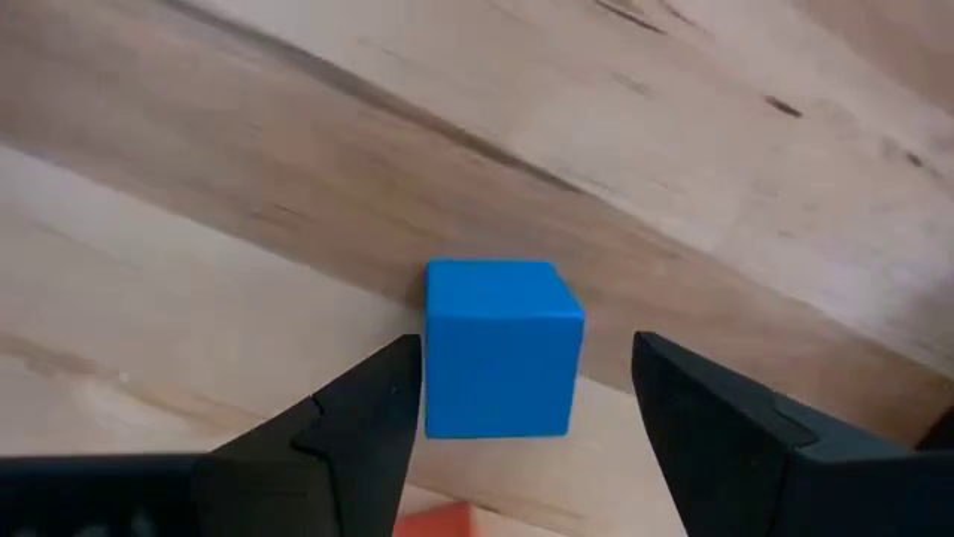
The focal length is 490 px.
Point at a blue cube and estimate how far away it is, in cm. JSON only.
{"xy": [504, 312], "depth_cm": 9.1}
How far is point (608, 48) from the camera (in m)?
0.10
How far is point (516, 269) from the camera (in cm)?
11.4
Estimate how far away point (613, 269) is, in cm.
12.4
